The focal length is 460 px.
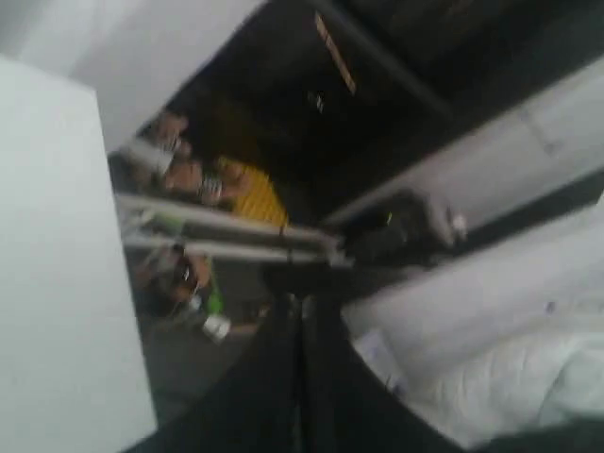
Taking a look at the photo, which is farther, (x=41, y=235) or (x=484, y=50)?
(x=484, y=50)

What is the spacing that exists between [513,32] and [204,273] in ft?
4.254

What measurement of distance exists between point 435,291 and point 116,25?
1024 mm

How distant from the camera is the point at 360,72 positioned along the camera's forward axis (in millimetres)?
2010

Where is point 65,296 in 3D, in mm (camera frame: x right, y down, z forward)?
(-193, 74, 384)

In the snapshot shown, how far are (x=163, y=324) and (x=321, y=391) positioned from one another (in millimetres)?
1264

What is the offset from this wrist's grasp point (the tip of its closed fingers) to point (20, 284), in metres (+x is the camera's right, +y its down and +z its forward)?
(-0.216, 0.028, 0.242)

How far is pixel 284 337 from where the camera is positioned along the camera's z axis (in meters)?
0.093

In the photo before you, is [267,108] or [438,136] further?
[267,108]

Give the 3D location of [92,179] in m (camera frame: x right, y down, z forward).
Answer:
(-0.211, -0.027, 0.474)

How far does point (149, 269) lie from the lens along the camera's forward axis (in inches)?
48.51

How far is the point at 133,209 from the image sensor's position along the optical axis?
136.4cm

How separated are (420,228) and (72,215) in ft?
5.094

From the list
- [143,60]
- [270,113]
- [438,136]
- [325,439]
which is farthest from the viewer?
[270,113]

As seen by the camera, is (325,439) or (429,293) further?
(429,293)

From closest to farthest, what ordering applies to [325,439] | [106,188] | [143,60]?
[325,439], [106,188], [143,60]

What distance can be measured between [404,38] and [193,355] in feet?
3.913

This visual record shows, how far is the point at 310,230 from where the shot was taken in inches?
79.56

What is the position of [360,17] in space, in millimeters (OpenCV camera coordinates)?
(168, -529, 1307)

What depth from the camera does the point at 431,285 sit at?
1265 mm

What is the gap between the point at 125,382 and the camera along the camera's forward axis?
1.249 feet

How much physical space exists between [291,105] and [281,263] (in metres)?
0.783

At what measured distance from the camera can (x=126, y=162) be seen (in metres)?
1.441

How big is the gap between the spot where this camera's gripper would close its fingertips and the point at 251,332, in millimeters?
1420

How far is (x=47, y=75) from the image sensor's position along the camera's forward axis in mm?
508

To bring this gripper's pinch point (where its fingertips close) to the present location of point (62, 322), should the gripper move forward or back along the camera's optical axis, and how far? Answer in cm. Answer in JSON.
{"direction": "forward", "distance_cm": 25.0}

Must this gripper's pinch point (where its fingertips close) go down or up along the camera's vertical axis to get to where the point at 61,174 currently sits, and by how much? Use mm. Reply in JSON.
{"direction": "up", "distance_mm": 63}
